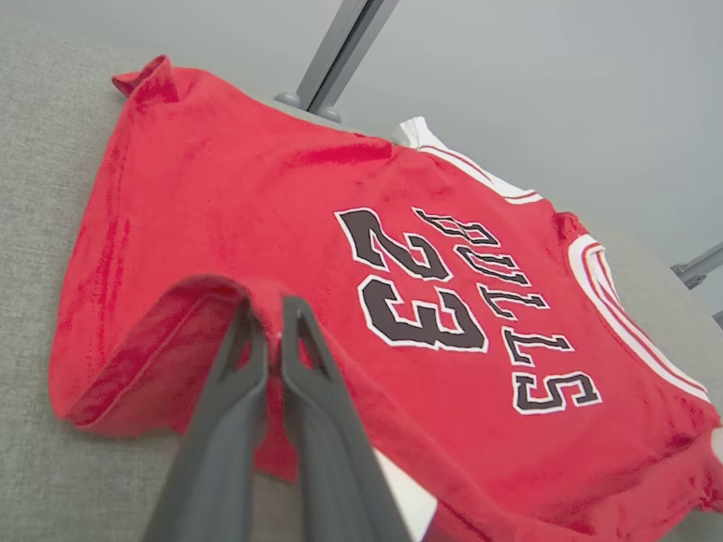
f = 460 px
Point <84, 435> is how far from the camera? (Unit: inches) Roughly 5.3 inches
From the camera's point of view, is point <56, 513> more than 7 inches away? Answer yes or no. No
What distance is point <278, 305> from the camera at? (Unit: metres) Roughly 0.095 metres
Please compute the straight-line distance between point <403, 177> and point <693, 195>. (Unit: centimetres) Roughly 90.1 centimetres
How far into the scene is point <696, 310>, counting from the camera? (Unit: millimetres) Roughly 533 millimetres
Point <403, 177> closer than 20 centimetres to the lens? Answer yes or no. No
